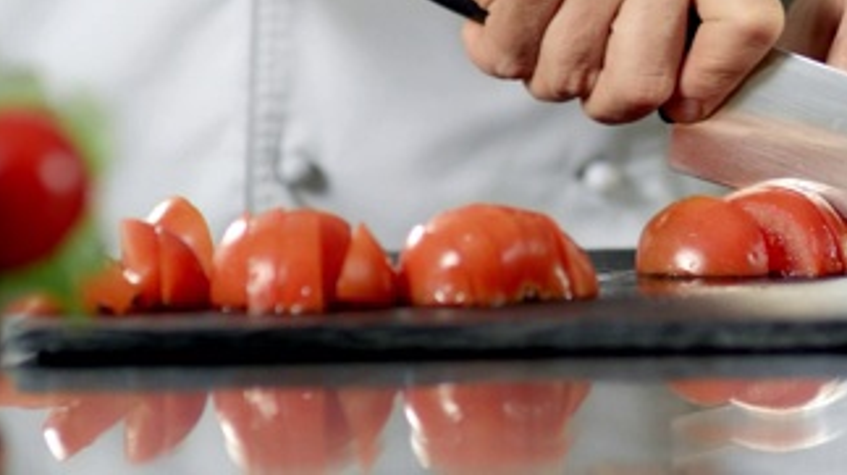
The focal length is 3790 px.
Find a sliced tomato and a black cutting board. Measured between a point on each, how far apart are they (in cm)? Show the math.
Sliced tomato: pixel (494, 258), depth ≈ 128.0 cm
Black cutting board: pixel (638, 321), depth ≈ 120.9 cm
Difference in the image plane ≈ 5.0 cm
Depth difference = 128.0 − 120.9 = 7.1 cm
Total distance = √(difference in the image plane² + depth difference²) = √(5.0² + 7.1²) = 8.7 cm
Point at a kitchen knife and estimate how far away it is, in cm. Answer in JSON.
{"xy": [843, 143], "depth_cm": 137.6}
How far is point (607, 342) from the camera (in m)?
1.21
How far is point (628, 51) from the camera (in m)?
1.32
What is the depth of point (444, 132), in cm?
155.1
